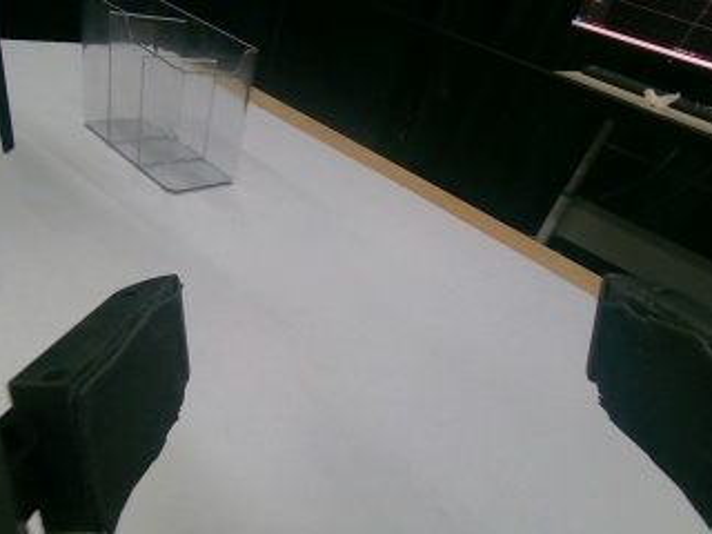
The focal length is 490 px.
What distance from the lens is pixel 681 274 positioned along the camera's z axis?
1545 millimetres

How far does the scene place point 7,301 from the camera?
21.6 centimetres

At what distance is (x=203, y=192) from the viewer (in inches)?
13.85

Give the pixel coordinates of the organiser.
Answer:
[170, 94]

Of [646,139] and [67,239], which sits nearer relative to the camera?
[67,239]

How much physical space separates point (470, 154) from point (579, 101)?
1.968 ft

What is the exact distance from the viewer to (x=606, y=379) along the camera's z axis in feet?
0.295

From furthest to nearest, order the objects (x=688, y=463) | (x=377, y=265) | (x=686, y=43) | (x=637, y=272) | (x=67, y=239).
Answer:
(x=637, y=272), (x=686, y=43), (x=377, y=265), (x=67, y=239), (x=688, y=463)

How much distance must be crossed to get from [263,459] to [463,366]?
13.2 cm

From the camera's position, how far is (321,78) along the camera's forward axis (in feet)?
5.041

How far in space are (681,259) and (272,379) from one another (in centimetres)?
168.3

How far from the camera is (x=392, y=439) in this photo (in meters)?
0.219

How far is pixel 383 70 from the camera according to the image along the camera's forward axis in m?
1.510

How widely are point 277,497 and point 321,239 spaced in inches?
7.80

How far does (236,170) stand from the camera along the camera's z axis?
1.245 ft

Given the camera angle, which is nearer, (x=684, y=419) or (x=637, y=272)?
(x=684, y=419)

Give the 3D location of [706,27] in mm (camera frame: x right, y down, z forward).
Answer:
(929, -636, 1299)

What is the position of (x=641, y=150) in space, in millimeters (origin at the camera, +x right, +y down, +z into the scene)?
(870, -356, 1487)
